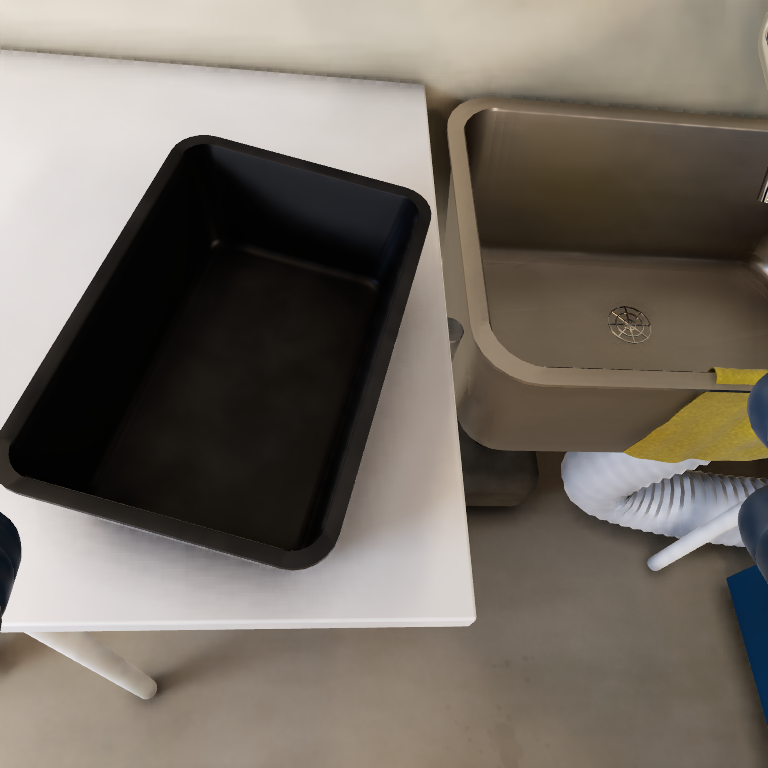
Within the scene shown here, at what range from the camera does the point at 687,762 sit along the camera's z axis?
3.850ft

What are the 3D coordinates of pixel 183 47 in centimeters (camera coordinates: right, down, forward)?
(-20.4, -34.2, 69.6)

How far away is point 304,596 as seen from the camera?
457mm

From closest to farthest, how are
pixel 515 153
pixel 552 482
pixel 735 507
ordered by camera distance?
pixel 515 153
pixel 735 507
pixel 552 482

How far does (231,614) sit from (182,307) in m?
0.24

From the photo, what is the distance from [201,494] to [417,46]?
1.661 feet

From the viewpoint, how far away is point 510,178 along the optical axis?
0.82 metres

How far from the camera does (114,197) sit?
0.61 metres

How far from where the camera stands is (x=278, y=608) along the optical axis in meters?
0.45

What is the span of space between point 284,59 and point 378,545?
0.52m

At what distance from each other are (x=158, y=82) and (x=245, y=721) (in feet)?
3.15

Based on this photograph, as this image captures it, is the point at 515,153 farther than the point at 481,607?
No

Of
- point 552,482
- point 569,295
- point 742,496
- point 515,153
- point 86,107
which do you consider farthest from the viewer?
point 552,482

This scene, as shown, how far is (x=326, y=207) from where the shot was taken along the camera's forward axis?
543 mm

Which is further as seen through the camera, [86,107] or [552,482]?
[552,482]

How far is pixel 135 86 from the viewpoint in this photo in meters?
0.68

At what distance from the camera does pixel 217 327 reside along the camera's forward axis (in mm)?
549

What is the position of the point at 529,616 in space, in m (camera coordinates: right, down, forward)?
(0.268, 0.429, 1.265)

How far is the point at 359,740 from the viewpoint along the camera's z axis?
113.1 cm

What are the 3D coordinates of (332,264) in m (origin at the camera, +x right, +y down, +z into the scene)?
(-0.044, -0.102, 0.586)

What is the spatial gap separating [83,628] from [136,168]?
40.3cm

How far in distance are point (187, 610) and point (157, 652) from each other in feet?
2.70

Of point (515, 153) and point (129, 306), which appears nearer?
point (129, 306)
